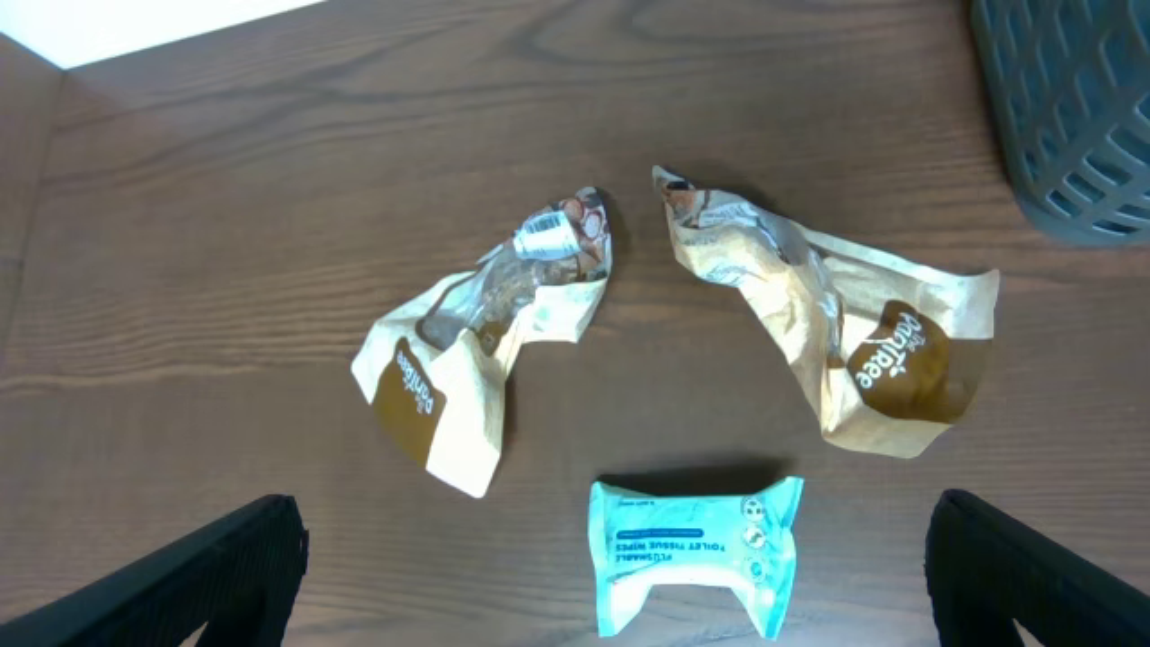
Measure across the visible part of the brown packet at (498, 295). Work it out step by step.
True size ≈ 19.6 cm
Edges: (404, 448), (555, 203)
Apparent size = √((555 − 404)² + (448 − 203)²) = 288 px
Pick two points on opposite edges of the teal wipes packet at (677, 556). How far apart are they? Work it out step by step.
True size ≈ 11.3 cm
Edges: (591, 555), (794, 558)
Apparent size = √((794 − 591)² + (558 − 555)²) = 203 px
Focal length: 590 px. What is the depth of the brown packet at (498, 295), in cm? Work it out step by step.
Depth = focal length × true size ÷ apparent size = 590 × 19.6 ÷ 288 = 40.2 cm
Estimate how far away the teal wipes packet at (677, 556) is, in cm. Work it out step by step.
Depth = focal length × true size ÷ apparent size = 590 × 11.3 ÷ 203 = 32.8 cm
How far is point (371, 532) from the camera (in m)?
0.41
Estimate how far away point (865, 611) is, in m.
0.33
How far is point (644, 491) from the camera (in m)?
0.37
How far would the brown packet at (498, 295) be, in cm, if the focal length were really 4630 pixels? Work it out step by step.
Depth = focal length × true size ÷ apparent size = 4630 × 19.6 ÷ 288 = 315.1 cm
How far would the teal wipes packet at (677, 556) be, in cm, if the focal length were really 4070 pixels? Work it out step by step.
Depth = focal length × true size ÷ apparent size = 4070 × 11.3 ÷ 203 = 226.6 cm
